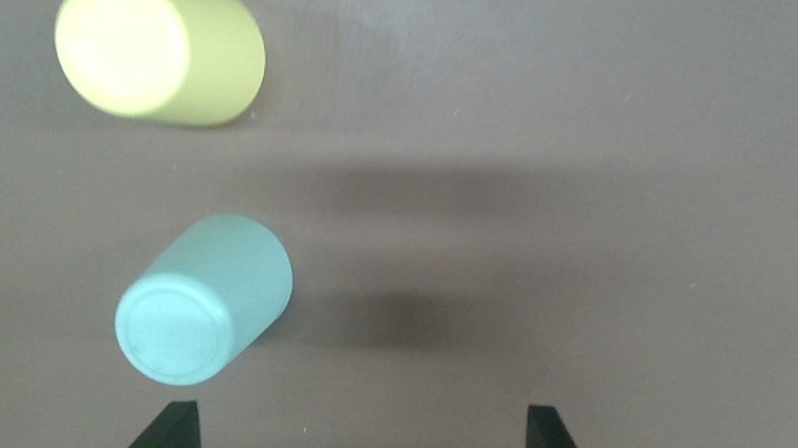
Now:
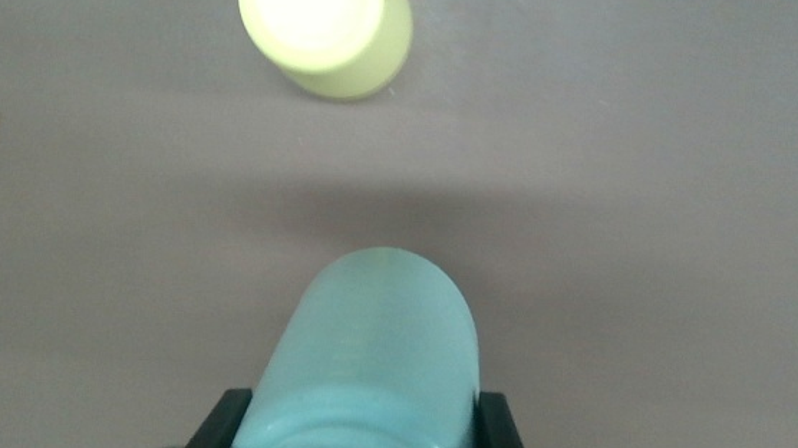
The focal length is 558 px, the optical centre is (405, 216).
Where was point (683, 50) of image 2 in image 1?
[527, 57]
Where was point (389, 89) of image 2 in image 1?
[251, 114]
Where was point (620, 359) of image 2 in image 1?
[499, 355]
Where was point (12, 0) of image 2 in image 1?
out of view
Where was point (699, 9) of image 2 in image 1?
[537, 16]
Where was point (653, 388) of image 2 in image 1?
[534, 380]
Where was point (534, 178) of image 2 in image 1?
[397, 189]
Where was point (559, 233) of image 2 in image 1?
[426, 239]
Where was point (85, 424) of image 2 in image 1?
[8, 441]
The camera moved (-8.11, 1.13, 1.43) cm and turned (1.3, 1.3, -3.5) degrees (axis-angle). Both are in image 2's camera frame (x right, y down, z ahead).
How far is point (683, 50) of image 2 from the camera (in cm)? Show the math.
In image 1: (527, 57)
Lens distortion: small
With the camera's turn undone = (527, 57) rotated by (-1.3, -1.3, 3.5) degrees = (522, 79)
Shift in x = 522 - 683 = -161 px
Pixels from centre = 522 - 405 = 117 px
Depth = (focal length · move right - pixels from centre · move ahead) / shift = (558 · (-8.11) - 117 · 1.43) / (-161) = (-4525.38 - 167.31) / (-161) = -4692.69 / (-161) = 29.1 cm
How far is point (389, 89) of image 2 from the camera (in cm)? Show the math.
In image 1: (251, 114)
Lens distortion: small
With the camera's turn undone = (251, 114) rotated by (-1.3, -1.3, 3.5) degrees = (244, 117)
Shift in x = 244 - 389 = -145 px
Pixels from centre = 244 - 405 = -161 px
Depth = (focal length · move right - pixels from centre · move ahead) / shift = (558 · (-8.11) - (-161) · 1.43) / (-145) = (-4525.38 - (-230.23)) / (-145) = -4295.15 / (-145) = 29.6 cm
